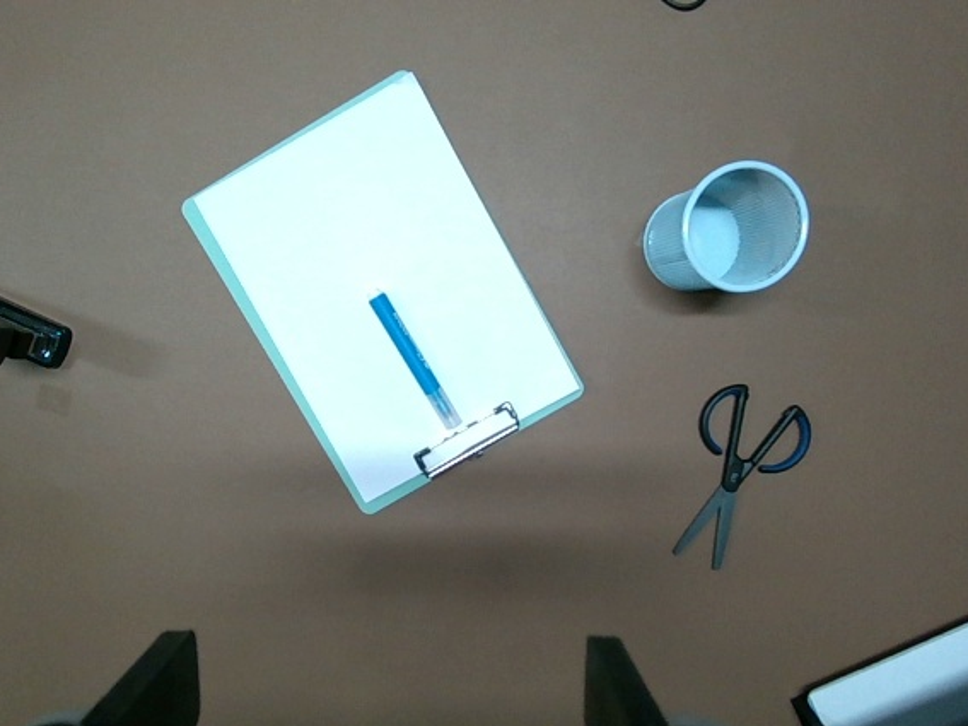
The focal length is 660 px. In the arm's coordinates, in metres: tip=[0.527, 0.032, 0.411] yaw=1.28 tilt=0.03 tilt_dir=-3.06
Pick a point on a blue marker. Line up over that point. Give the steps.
Blue marker: at (381, 306)
Going straight down, the gripper lands at: (430, 441)
Offset right in the picture ≈ -0.039 m
Offset up in the picture ≈ 0.115 m
Picture right, in the arm's axes = (cos(yaw), sin(yaw)) = (cos(1.28), sin(1.28)) = (0.287, 0.958)
Picture up, in the arm's axes = (-sin(yaw), cos(yaw)) = (-0.958, 0.287)
Move = offset right * picture right + offset up * picture up = -0.039 * (0.287, 0.958) + 0.115 * (-0.958, 0.287) = (-0.121, -0.004) m
Goal = tip + move = (0.527, 0.032) + (-0.121, -0.004) = (0.406, 0.028) m
Distance to move = sqrt((-0.121)^2 + (-0.004)^2) = 0.121 m
Lined up already (within 0.02 m)? 0.121 >= 0.02, so no
